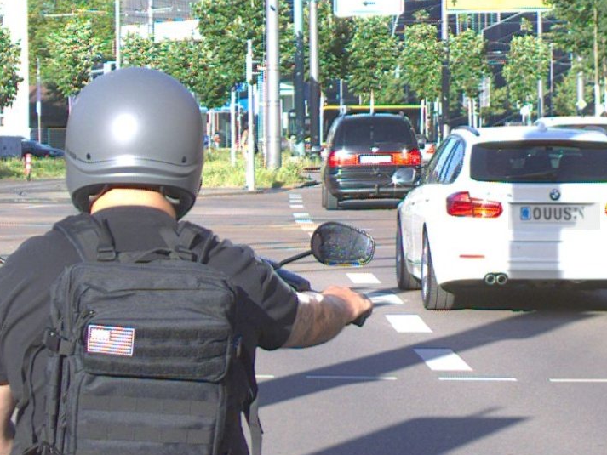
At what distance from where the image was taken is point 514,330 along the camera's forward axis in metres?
20.9

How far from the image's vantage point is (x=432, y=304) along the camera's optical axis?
23.7 metres

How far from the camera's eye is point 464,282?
22130 millimetres

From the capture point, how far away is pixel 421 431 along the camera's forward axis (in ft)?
47.3

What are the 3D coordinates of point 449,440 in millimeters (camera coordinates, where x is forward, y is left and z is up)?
(14053, -701, -1013)

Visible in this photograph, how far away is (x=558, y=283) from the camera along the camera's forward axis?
71.1 feet

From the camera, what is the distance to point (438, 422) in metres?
14.9

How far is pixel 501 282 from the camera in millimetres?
21605

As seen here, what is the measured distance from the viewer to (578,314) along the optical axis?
22577mm

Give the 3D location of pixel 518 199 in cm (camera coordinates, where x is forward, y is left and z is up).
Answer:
(2155, -158, 21)

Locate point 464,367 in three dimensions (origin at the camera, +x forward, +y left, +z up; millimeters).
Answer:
(18054, -992, -862)

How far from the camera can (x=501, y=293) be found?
21563 millimetres

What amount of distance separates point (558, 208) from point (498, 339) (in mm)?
1886
